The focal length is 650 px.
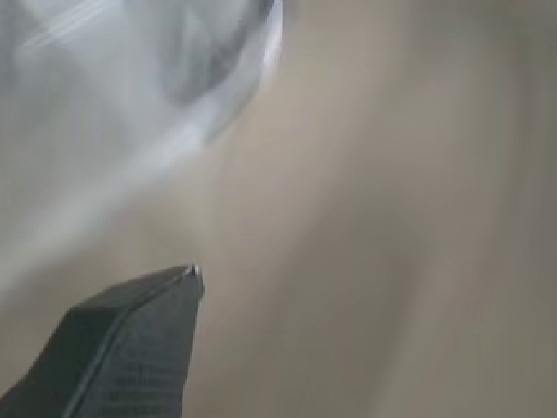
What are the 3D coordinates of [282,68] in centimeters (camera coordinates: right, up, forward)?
(0.2, 4.3, 20.4)

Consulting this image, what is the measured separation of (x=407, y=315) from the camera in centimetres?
15.3

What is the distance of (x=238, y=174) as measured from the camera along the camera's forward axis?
174 millimetres

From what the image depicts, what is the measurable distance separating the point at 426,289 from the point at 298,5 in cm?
11.3

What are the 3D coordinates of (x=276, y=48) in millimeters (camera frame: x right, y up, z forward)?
(0, 50, 208)

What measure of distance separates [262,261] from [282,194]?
2.3cm

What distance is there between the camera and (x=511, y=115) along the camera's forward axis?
0.213m

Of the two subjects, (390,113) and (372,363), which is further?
(390,113)

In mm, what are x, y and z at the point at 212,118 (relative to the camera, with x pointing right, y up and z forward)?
(-18, 25, 184)

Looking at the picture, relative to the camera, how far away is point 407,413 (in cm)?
13.6

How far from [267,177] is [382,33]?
0.269 ft

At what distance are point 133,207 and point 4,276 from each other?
0.109 feet

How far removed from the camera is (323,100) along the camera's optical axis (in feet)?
0.652

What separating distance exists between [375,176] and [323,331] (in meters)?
0.055

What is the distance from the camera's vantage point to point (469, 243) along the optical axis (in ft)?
0.566

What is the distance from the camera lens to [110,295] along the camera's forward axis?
0.085 m

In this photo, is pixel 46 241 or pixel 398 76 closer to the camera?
pixel 46 241

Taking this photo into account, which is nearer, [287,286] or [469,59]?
[287,286]

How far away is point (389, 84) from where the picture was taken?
0.209 meters

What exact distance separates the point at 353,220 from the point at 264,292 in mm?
34

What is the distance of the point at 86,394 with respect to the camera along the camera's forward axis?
2.56 inches
